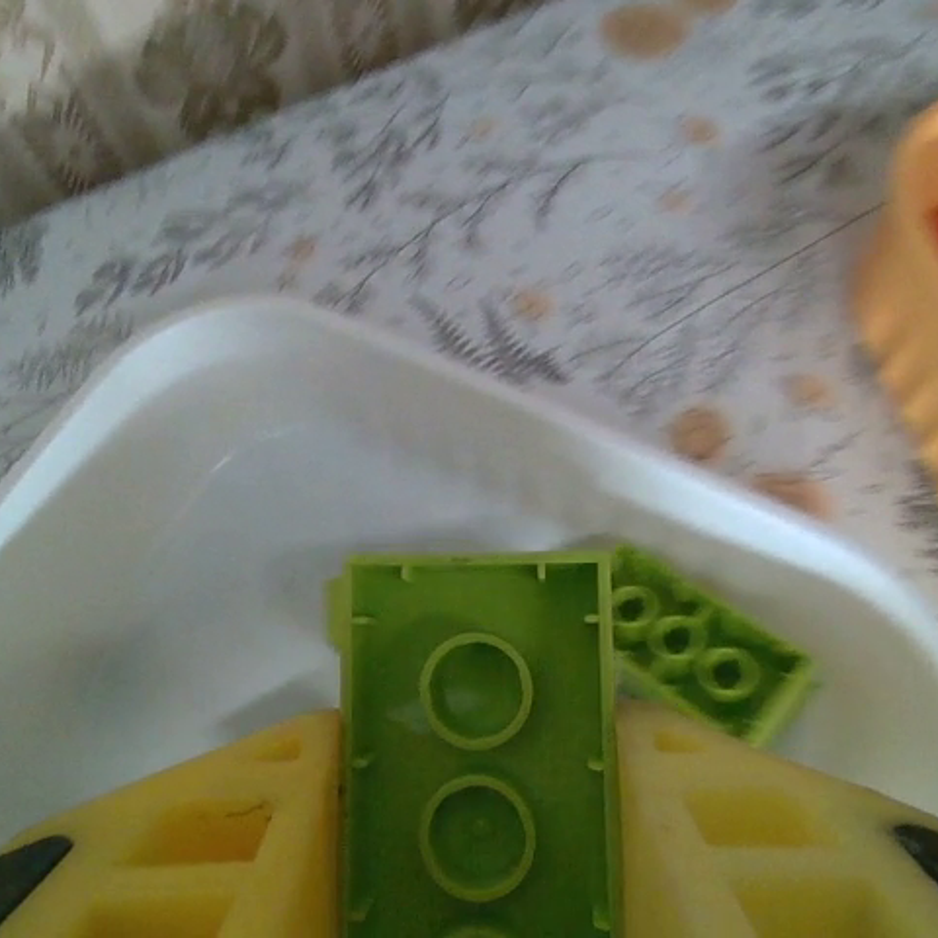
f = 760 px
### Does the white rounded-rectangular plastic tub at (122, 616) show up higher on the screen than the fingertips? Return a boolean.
True.

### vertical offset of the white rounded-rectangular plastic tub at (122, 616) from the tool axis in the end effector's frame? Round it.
The gripper should go 0.08 metres down.

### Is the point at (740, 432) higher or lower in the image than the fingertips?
In the image, the point at (740, 432) appears higher than the fingertips.

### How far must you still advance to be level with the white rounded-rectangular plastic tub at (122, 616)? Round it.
Estimated 0.13 metres.

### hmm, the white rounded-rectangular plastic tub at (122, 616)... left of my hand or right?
Left, no doubt.

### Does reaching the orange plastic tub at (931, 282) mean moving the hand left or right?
I'd say right.

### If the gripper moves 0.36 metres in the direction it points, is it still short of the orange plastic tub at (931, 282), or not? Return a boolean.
false

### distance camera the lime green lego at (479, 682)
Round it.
Estimated at 0.09 metres.

